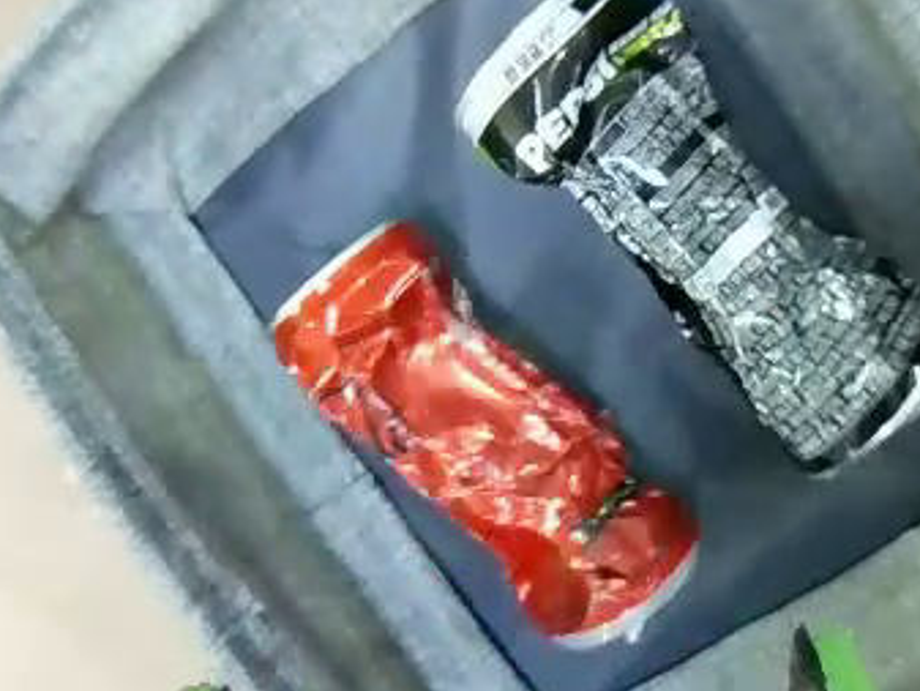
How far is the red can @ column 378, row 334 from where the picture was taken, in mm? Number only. 247
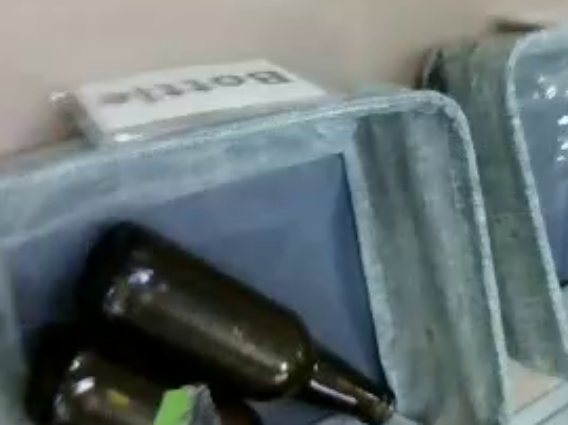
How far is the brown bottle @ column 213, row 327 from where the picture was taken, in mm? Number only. 357
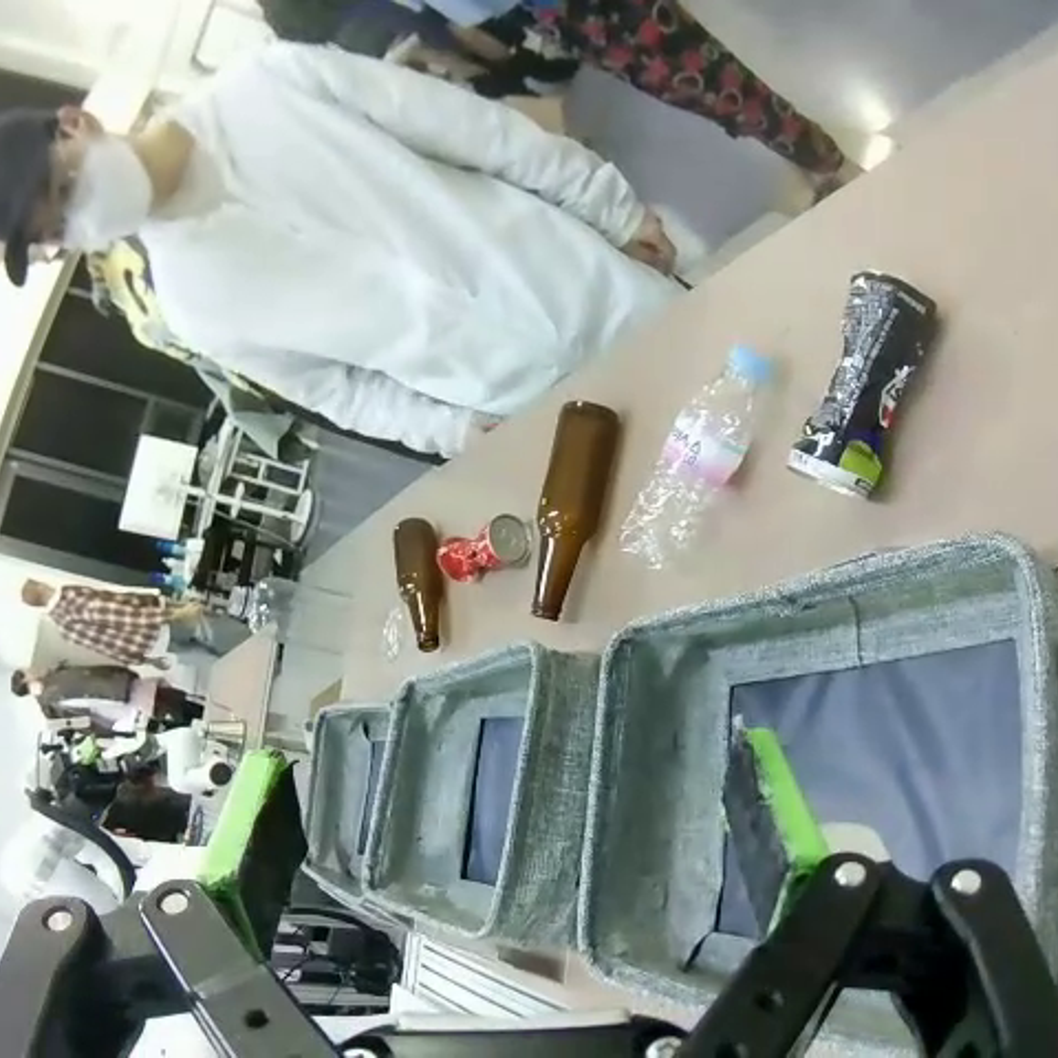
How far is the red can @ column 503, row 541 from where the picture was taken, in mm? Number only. 794
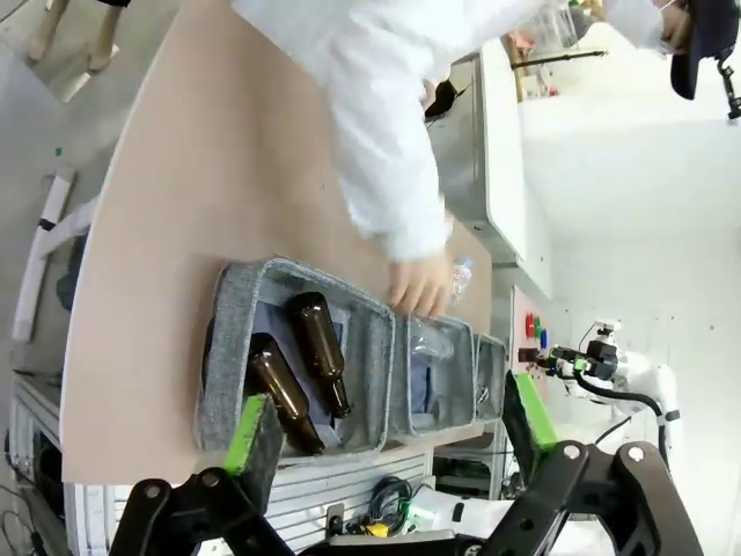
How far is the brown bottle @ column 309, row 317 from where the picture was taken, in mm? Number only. 529
